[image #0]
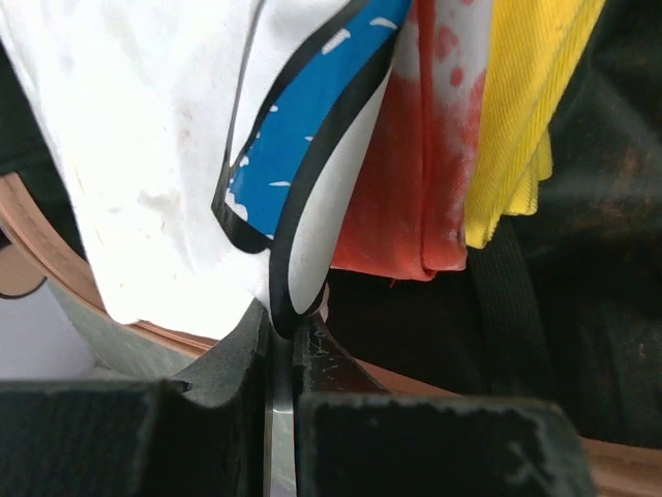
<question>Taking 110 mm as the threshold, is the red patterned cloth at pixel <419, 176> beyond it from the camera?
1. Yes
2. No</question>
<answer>1</answer>
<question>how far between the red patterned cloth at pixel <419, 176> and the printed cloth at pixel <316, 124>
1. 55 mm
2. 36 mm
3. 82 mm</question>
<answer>1</answer>
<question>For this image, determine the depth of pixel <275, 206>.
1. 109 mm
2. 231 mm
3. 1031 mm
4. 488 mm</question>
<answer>1</answer>
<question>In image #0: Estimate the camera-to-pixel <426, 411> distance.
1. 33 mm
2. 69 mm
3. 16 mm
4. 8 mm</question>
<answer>1</answer>
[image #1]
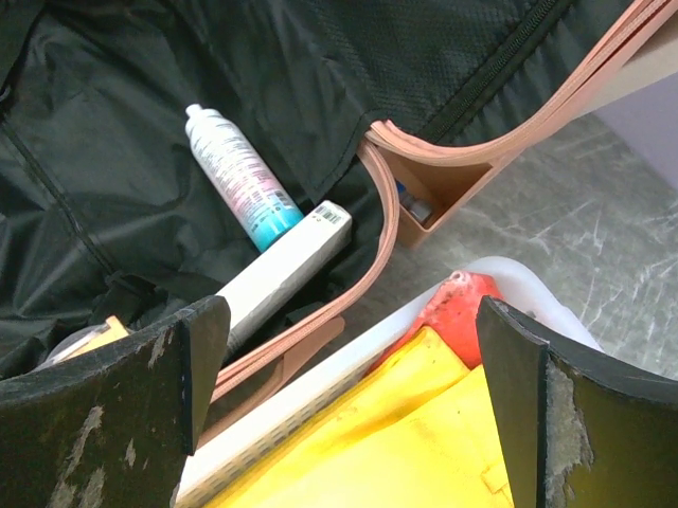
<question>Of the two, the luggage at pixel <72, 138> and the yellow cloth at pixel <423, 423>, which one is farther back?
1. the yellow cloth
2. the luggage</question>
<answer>2</answer>
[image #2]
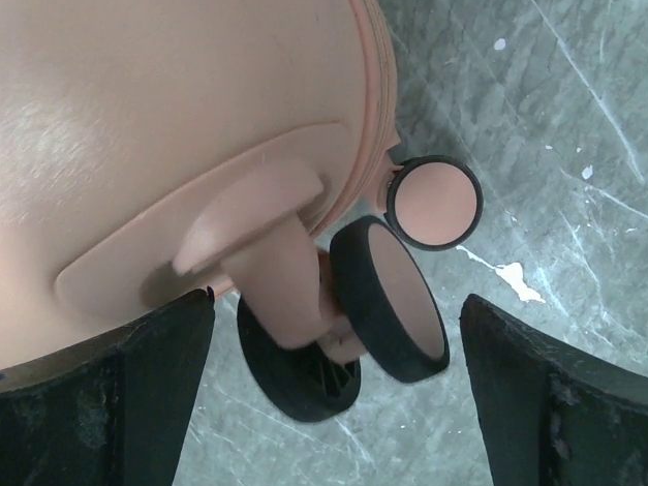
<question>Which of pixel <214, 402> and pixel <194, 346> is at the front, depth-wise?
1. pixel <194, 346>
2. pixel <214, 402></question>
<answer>1</answer>
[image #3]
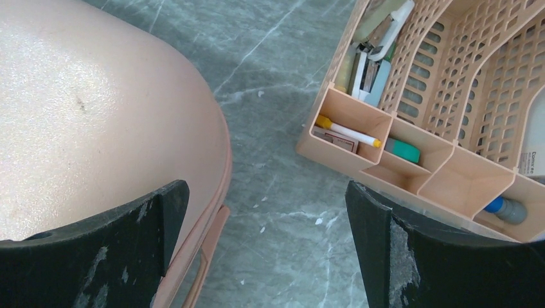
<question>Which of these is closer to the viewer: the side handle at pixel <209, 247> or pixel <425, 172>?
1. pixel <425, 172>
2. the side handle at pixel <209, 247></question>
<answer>2</answer>
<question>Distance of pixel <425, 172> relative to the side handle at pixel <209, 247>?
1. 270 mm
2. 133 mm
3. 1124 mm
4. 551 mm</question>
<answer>1</answer>
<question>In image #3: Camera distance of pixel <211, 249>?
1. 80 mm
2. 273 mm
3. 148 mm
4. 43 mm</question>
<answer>2</answer>
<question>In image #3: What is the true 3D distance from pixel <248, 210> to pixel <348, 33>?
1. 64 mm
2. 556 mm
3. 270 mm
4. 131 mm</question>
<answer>3</answer>
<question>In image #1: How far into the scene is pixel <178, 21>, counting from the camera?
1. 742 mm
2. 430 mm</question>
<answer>2</answer>
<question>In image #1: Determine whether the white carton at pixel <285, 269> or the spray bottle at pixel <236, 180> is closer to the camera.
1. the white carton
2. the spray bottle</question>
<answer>1</answer>
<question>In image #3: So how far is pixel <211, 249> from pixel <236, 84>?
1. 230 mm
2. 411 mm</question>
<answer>1</answer>
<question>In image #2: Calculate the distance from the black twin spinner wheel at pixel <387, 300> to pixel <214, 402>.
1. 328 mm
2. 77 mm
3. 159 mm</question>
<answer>1</answer>
